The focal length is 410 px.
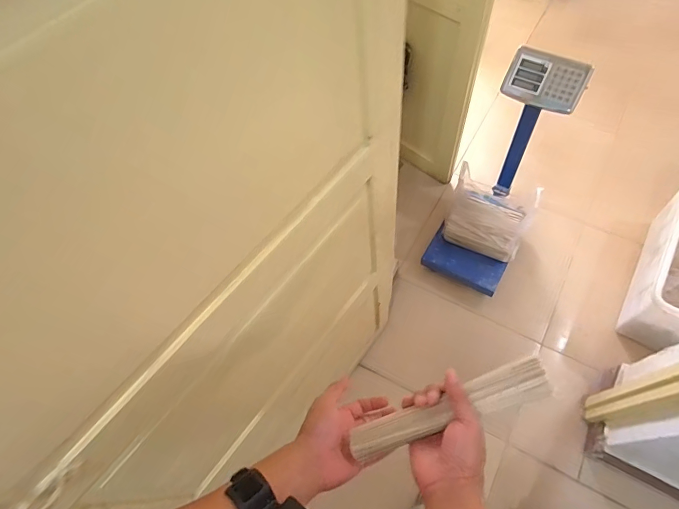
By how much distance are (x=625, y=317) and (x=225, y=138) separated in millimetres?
1612

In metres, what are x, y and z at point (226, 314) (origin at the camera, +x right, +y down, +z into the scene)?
(-0.160, 0.086, 0.599)

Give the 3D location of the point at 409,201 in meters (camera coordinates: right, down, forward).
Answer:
(0.311, -0.231, 1.795)

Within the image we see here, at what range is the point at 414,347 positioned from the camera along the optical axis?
1.602 m

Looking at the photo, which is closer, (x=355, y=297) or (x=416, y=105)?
(x=355, y=297)

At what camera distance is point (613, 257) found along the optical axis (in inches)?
64.48

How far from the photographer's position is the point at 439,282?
5.337ft

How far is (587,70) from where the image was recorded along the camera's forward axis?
49.25 inches

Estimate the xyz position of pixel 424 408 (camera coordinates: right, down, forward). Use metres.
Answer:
(0.103, 0.187, 0.494)

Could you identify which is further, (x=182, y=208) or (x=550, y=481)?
(x=550, y=481)

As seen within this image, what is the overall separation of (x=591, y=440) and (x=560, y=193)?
1167 mm

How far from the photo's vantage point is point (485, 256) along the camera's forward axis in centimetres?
155.9

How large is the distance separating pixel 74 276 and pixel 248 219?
0.197 m

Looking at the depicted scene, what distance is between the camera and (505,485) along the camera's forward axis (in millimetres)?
1327

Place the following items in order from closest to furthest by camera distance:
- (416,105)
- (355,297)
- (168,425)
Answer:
(168,425) → (355,297) → (416,105)

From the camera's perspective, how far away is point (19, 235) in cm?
31.9

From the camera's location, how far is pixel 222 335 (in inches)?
24.44

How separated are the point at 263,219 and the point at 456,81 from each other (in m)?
1.127

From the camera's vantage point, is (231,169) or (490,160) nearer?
(231,169)

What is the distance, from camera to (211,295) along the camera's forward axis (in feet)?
1.800

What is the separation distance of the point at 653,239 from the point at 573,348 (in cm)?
58.2

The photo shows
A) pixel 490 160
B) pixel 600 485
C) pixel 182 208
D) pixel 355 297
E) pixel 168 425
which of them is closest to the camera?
pixel 182 208

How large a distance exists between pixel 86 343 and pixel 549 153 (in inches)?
88.51
